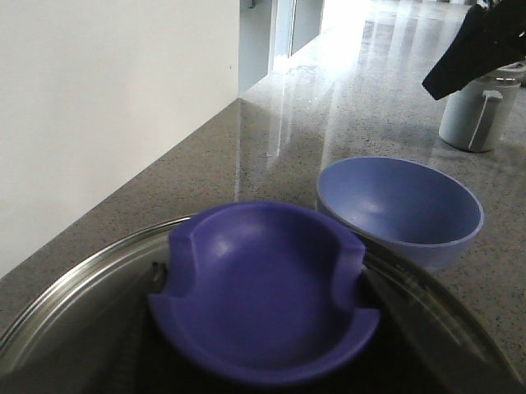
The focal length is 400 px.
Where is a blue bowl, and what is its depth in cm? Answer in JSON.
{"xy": [406, 205], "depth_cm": 45.2}
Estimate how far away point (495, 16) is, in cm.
30.3
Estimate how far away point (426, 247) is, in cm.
34.0
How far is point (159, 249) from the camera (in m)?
0.175
